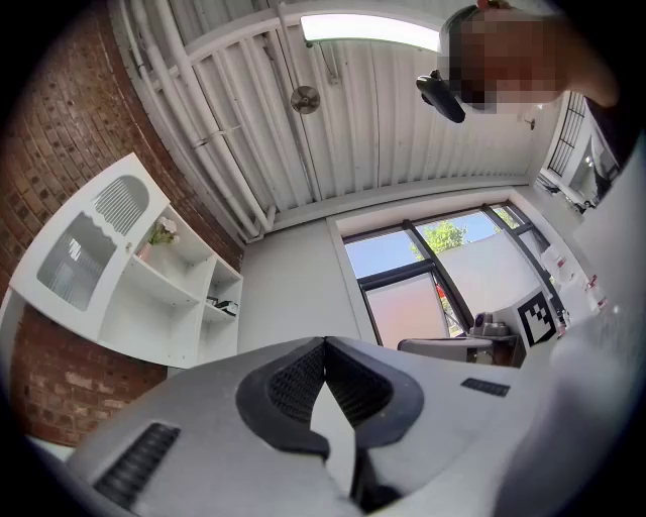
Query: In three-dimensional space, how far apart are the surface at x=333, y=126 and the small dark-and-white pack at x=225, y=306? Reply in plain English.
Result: The direct distance between the surface at x=333, y=126 and the small dark-and-white pack at x=225, y=306 works out to 185.2 centimeters.
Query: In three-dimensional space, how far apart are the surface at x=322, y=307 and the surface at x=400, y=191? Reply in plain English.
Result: The direct distance between the surface at x=322, y=307 and the surface at x=400, y=191 works out to 175.1 centimeters.
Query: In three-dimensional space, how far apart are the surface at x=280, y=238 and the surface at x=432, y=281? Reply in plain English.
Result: The direct distance between the surface at x=280, y=238 and the surface at x=432, y=281 works out to 197.2 centimeters.
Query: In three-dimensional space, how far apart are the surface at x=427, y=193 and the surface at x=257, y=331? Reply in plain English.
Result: The direct distance between the surface at x=427, y=193 and the surface at x=257, y=331 works out to 266.7 centimeters.
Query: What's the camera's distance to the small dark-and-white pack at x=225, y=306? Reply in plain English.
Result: Looking through the camera, the small dark-and-white pack at x=225, y=306 is about 85.9 centimeters away.
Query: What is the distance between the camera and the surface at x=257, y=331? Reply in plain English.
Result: From where the picture was taken, the surface at x=257, y=331 is about 122.0 centimeters away.
